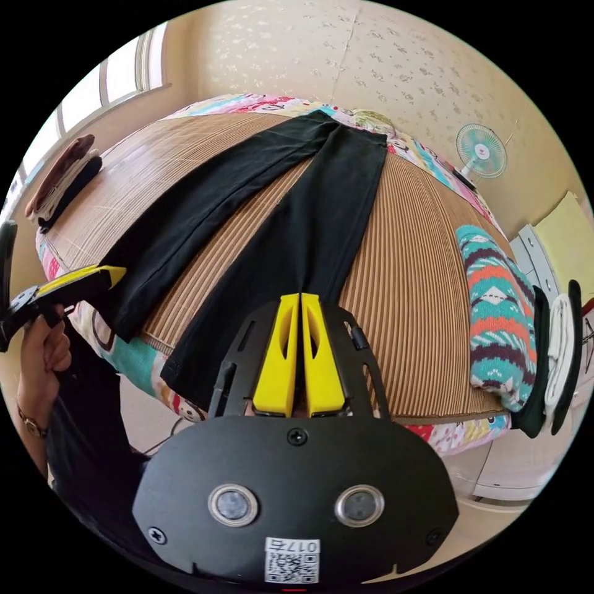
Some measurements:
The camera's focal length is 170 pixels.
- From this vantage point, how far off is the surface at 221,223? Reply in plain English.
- The range from the camera to the surface at 221,223 is 19.4 centimetres.
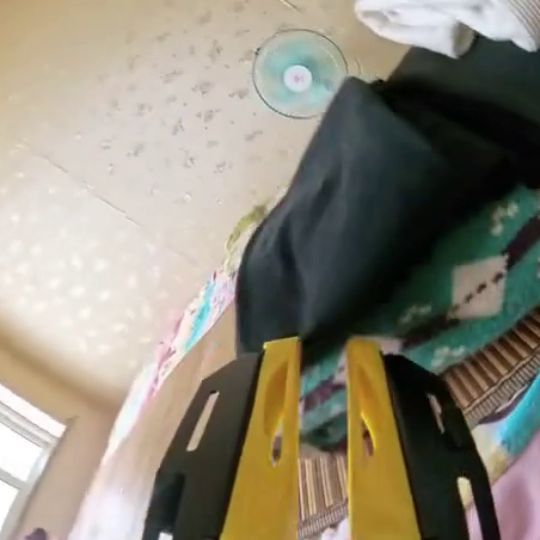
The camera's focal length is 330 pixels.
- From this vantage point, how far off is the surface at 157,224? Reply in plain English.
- The range from the camera to the surface at 157,224 is 173.9 centimetres.
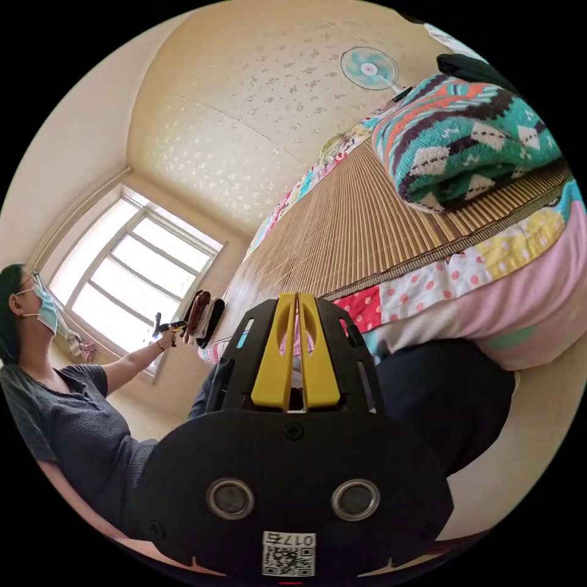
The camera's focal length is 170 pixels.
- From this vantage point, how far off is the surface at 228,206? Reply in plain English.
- The range from the camera to the surface at 228,206 is 188.5 centimetres.
